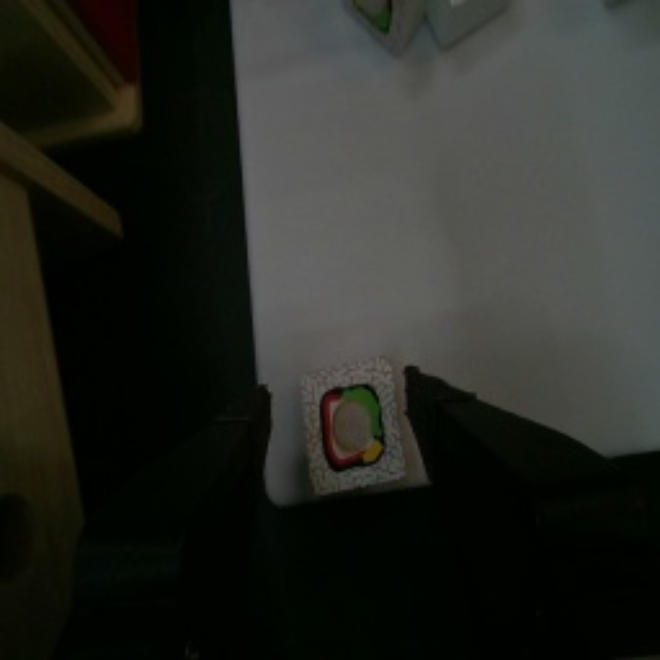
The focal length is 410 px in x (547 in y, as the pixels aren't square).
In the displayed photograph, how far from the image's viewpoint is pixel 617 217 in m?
0.17

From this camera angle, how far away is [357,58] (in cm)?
18.3

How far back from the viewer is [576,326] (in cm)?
16.7

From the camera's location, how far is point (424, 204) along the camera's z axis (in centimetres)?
17.6

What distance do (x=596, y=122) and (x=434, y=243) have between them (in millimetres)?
80

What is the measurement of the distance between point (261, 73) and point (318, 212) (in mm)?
57

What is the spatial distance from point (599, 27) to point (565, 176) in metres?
0.05

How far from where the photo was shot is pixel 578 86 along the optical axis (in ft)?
0.57

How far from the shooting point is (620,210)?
16.9cm

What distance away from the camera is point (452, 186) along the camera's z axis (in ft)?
0.58

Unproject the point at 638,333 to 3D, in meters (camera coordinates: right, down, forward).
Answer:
(0.127, 0.000, 0.165)

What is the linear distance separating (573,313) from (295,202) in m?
0.12

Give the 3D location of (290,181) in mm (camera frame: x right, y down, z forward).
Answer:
(-19, -51, 181)

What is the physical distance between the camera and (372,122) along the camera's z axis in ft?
0.59

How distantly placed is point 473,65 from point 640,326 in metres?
0.11

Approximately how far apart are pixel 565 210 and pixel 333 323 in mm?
105

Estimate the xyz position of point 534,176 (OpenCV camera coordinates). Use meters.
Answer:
(0.088, -0.051, 0.173)

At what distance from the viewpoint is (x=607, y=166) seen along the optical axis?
17.1cm
